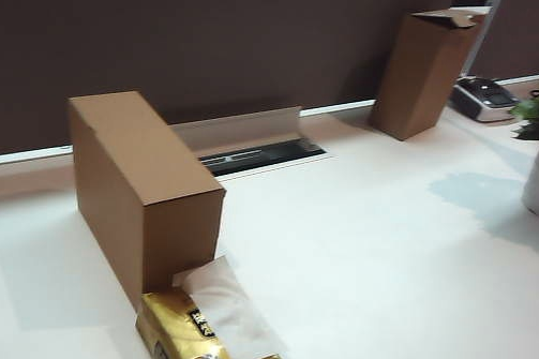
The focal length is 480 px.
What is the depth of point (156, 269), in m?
0.52
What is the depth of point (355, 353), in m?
0.58
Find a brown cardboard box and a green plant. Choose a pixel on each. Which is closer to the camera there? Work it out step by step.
Brown cardboard box: pixel (150, 202), depth: about 45.8 cm
Green plant: pixel (526, 105), depth: about 81.3 cm
Depths: 45.8 < 81.3
Closer: brown cardboard box
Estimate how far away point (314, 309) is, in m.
0.62
